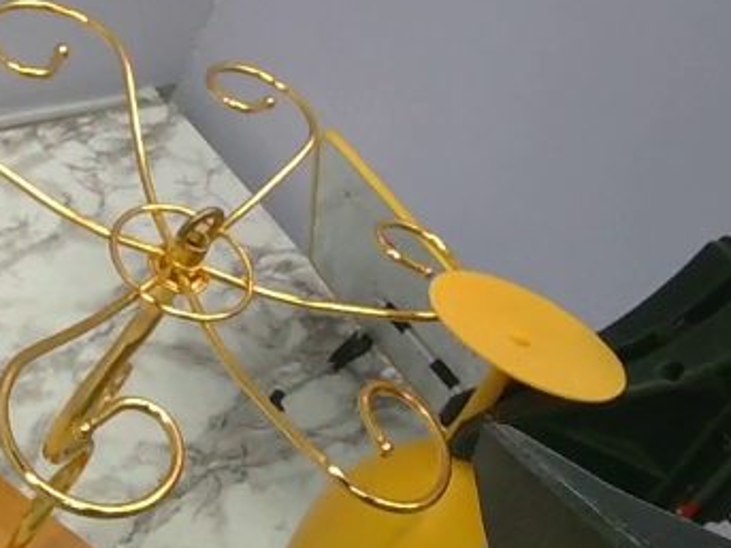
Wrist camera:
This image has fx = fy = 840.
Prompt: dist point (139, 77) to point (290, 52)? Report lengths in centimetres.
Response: 17.8 centimetres

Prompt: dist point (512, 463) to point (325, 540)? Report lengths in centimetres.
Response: 21.8 centimetres

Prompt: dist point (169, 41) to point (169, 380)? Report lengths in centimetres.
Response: 41.5 centimetres

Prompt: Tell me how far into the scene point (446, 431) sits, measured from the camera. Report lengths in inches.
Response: 13.3 inches

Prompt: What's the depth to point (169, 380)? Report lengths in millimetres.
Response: 682 millimetres

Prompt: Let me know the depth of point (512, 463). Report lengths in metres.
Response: 0.132 metres

